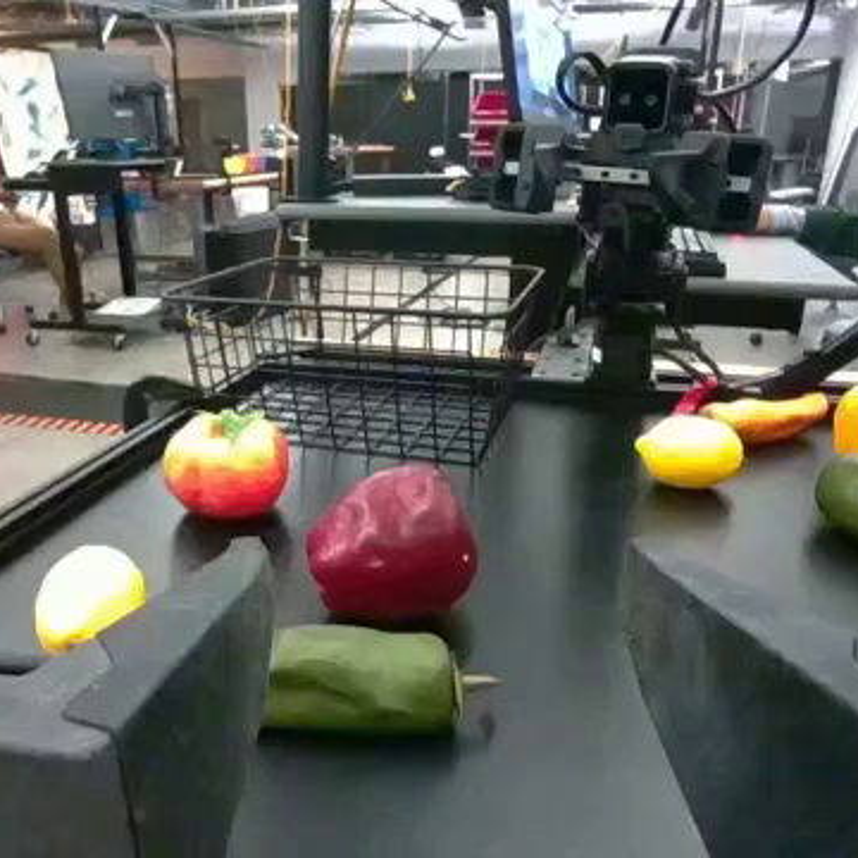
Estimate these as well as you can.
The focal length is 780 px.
Operator: Distance the end effector must still advance to draw level with the red pepper @ (392, 551)?
1) 45.8 cm 2) 23.3 cm 3) 11.9 cm 4) 6.0 cm
Robot: 2) 23.3 cm
Operator: State the lateral offset of the red-orange tomato with respect to the gripper tips.
1) left: 10.8 cm 2) right: 10.8 cm
Robot: 1) left: 10.8 cm
Operator: Measured only along the gripper's pointing direction, how far away from the fingertips is the red-orange tomato?
1) 16.7 cm 2) 75.7 cm 3) 35.5 cm
Robot: 3) 35.5 cm
